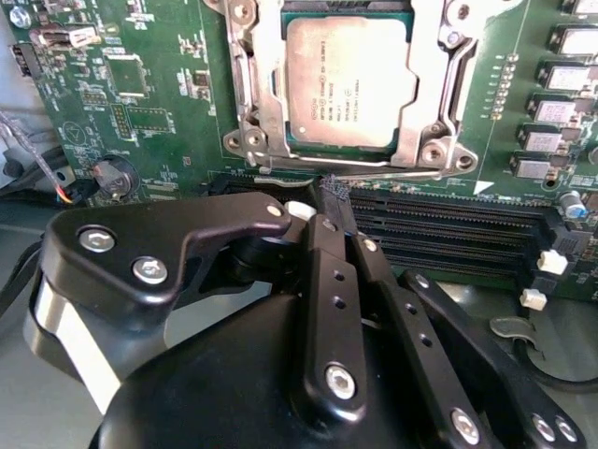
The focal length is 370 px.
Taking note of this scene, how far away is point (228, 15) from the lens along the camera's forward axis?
4.90 inches

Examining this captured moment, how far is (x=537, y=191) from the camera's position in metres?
0.139

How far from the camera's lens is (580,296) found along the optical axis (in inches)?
6.38

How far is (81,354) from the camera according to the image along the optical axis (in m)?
0.067

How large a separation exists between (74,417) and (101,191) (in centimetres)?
11.1

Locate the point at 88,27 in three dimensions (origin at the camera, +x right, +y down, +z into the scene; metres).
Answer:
(-0.083, -0.077, 0.144)

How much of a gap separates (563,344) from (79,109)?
0.768 feet

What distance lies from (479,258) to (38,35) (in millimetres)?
198

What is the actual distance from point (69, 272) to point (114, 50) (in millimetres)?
118

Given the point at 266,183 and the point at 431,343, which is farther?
the point at 266,183

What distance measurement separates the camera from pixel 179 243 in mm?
82

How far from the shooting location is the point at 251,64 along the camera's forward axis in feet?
0.433

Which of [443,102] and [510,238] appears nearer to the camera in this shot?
[443,102]

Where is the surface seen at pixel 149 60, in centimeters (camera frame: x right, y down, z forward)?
(-6.0, -6.5, 14.7)

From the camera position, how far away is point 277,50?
0.126 metres

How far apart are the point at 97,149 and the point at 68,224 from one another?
0.415ft

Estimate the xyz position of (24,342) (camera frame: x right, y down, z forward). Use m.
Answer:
(-0.117, 0.051, 0.156)

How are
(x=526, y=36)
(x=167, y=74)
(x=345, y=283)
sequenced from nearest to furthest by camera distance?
(x=345, y=283)
(x=526, y=36)
(x=167, y=74)

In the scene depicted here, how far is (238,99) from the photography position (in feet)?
0.464

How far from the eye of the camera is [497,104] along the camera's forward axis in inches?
4.92

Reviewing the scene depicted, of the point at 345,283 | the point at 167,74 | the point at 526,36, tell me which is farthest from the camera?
the point at 167,74

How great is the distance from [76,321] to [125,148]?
12.8 cm

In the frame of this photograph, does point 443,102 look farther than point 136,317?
Yes
